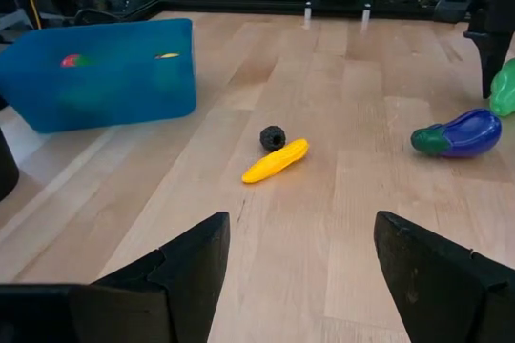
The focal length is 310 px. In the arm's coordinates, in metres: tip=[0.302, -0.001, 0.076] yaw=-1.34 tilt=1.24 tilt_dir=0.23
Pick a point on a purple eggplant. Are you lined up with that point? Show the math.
Purple eggplant: at (460, 138)
Where the gripper would land, going straight down: (286, 334)
Gap right in the picture: about 0.143 m
Gap up in the picture: about 0.138 m
Picture right, in the arm's axes = (cos(yaw), sin(yaw)) = (cos(-1.34), sin(-1.34)) = (0.229, -0.973)
Picture up, in the arm's axes = (-sin(yaw), cos(yaw)) = (0.973, 0.229)
Move = gap right * picture right + gap up * picture up = 0.143 * (0.229, -0.973) + 0.138 * (0.973, 0.229) = (0.167, -0.108) m
New position = tip + move = (0.302, -0.001) + (0.167, -0.108) = (0.469, -0.109) m
Distance to move = sqrt(0.167^2 + (-0.108)^2) = 0.199 m
Lined up (within 0.02 m)? 0.199 >= 0.02, so no
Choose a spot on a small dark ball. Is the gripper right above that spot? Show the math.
Small dark ball: at (273, 133)
Where the gripper would land, going straight down: (286, 334)
Gap right in the picture: about -0.007 m
Gap up in the picture: about 0.156 m
Picture right, in the arm's axes = (cos(yaw), sin(yaw)) = (cos(-1.34), sin(-1.34)) = (0.229, -0.973)
Picture up, in the arm's axes = (-sin(yaw), cos(yaw)) = (0.973, 0.229)
Move = gap right * picture right + gap up * picture up = -0.007 * (0.229, -0.973) + 0.156 * (0.973, 0.229) = (0.150, 0.043) m
New position = tip + move = (0.302, -0.001) + (0.150, 0.043) = (0.452, 0.042) m
Distance to move = sqrt(0.150^2 + 0.043^2) = 0.156 m
Lined up (within 0.02 m)? 0.156 >= 0.02, so no
